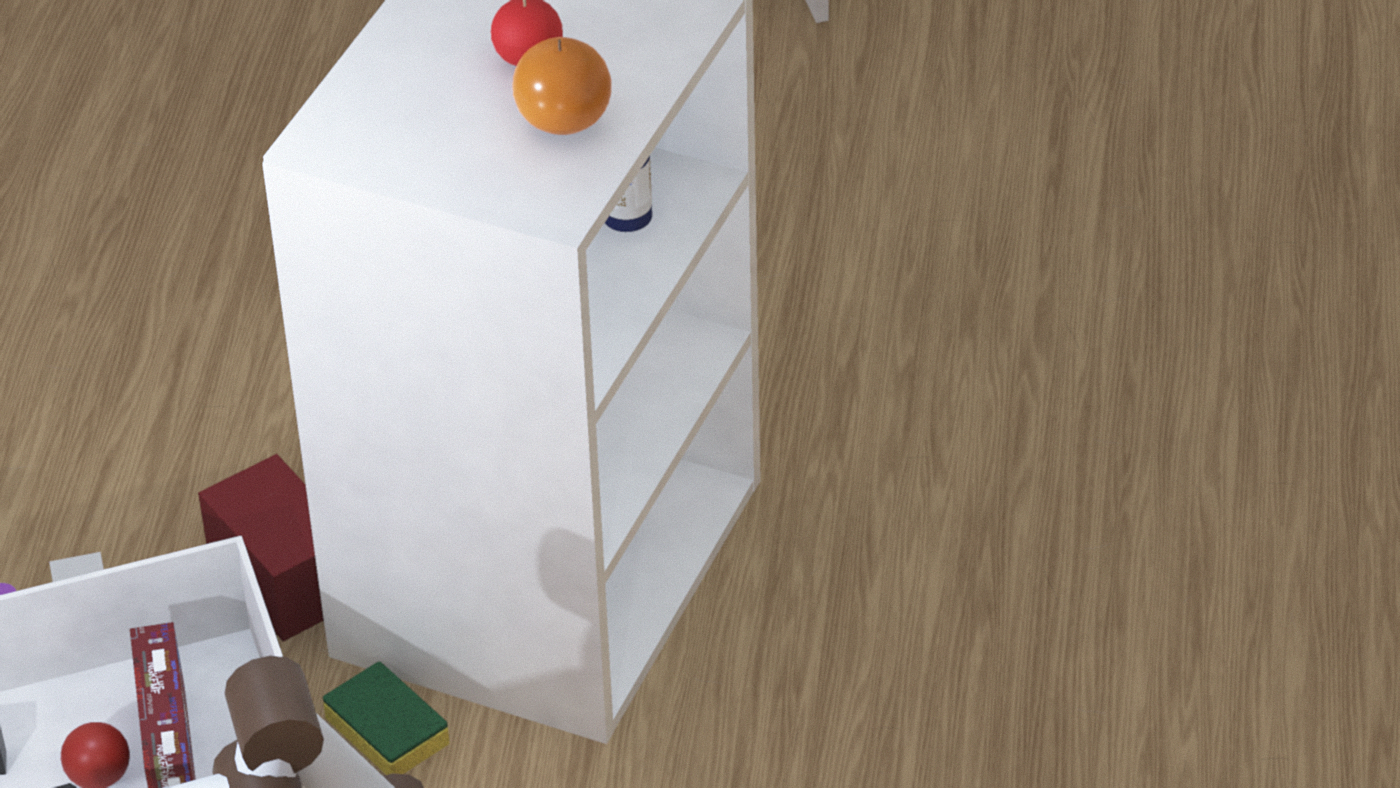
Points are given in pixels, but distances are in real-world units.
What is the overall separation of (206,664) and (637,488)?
17.93 inches

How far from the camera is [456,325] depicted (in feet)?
10.312

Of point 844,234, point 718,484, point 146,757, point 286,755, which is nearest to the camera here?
point 286,755

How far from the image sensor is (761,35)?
4172 mm

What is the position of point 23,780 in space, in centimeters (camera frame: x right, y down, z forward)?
(-60.8, 34.7, 341.9)

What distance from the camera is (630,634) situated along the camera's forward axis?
351.3cm

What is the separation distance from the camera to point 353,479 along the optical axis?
333.3 centimetres

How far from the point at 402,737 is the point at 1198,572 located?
767 millimetres

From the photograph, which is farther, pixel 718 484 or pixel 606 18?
pixel 718 484

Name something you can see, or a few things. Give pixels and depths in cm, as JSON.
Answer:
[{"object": "box", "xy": [270, 539], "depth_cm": 350.9}]

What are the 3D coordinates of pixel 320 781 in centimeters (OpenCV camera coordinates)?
(-31.1, 31.7, 311.4)

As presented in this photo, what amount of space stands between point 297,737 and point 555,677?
40.1cm

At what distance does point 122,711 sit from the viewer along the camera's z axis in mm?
3476

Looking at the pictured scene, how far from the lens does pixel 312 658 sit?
3522 mm

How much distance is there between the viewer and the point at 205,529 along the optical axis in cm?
358.7

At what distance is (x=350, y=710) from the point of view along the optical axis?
343.4 cm

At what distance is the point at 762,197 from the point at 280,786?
112.8cm

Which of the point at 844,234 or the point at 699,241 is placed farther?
the point at 844,234
